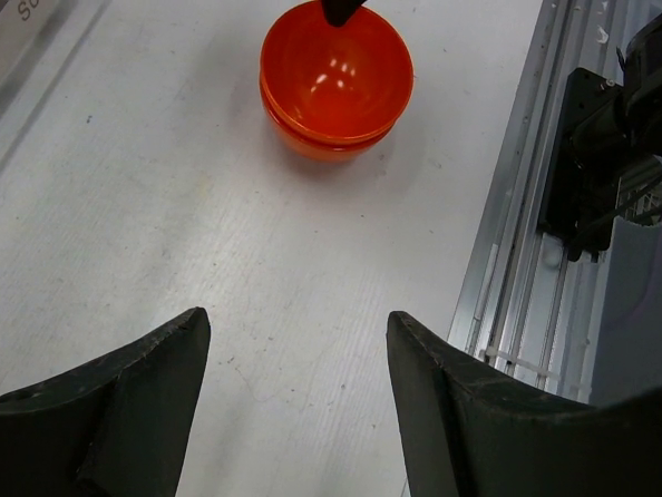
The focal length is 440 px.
Question: Should you shift left or right to be lined up with the plain orange-red bowl at (x=338, y=84)?
1) right
2) left
Answer: 1

Question: Range to the plain orange-red bowl at (x=338, y=84)?
1) 36.1 centimetres
2) 71.1 centimetres
Answer: 1

